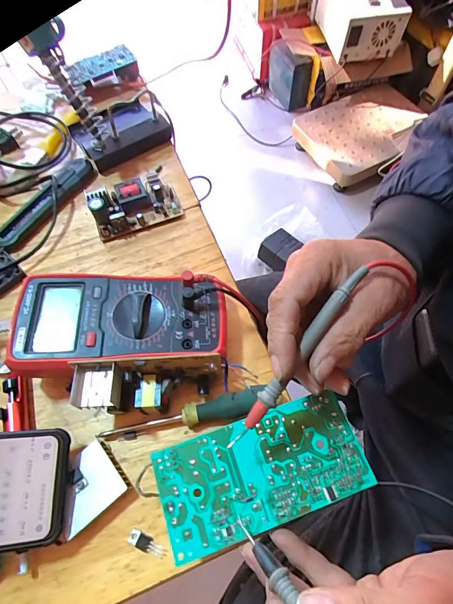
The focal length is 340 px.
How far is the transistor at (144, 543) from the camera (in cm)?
26.1
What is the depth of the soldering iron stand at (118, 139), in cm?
41.0
